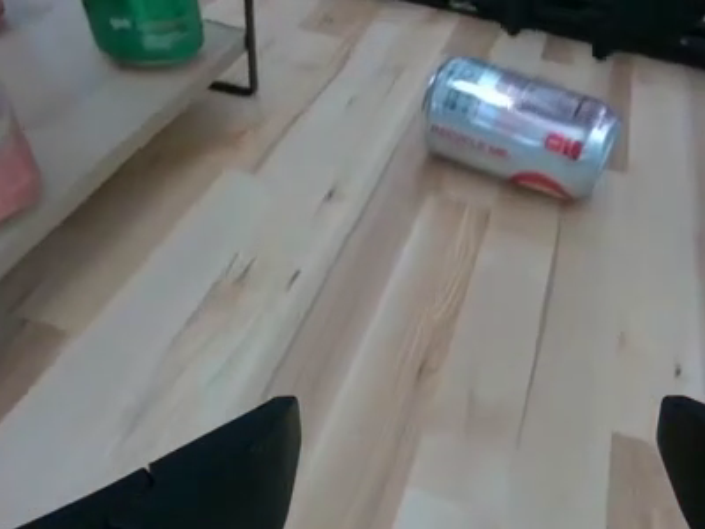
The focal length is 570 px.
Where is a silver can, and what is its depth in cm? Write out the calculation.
Location: (515, 126)
Endpoints: (426, 98), (606, 158)
Size in the image = sqrt((606 - 426)**2 + (158 - 98)**2) = 190 px
Actual size ~ 12.2 cm
Depth = focal length * actual size / size in the image = 570 * 12.2 / 190 = 36.6 cm
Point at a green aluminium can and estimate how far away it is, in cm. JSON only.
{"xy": [147, 32], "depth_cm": 33.3}
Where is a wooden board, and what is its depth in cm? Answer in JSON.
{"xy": [96, 108], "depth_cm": 32.0}
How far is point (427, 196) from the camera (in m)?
0.377
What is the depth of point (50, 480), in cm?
23.0
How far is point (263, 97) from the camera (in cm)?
43.0
